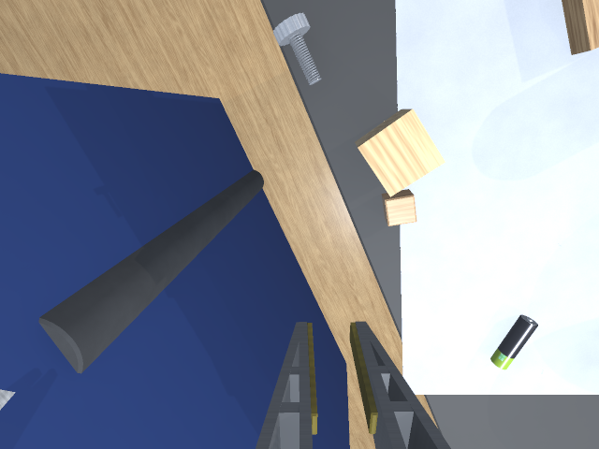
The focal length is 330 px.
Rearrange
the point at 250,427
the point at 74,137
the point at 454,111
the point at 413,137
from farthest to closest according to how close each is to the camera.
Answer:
1. the point at 250,427
2. the point at 74,137
3. the point at 454,111
4. the point at 413,137

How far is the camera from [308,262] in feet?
4.08

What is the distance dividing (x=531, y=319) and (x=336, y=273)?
3.208 ft

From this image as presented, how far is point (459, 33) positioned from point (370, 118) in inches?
3.08

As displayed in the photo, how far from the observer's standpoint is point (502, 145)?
0.795ft

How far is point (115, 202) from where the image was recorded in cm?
47.5

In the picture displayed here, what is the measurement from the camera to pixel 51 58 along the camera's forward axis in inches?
43.40

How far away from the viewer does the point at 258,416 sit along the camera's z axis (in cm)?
61.8

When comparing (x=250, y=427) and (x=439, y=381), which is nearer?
(x=439, y=381)

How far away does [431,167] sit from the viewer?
21.4cm

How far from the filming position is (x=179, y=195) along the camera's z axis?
2.103ft

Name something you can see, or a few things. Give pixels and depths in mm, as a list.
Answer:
- block [400,151]: 213 mm
- battery [514,341]: 279 mm
- bolt [293,36]: 219 mm
- cube [399,208]: 244 mm

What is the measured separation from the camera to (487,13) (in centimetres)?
21.7

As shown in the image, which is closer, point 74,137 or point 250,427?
point 74,137

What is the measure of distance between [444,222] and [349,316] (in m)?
1.10

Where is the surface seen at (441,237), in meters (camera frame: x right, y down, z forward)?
(0.117, 0.010, 0.270)

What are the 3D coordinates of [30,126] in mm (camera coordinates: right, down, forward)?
(-321, -117, 390)

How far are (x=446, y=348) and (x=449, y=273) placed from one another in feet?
0.25
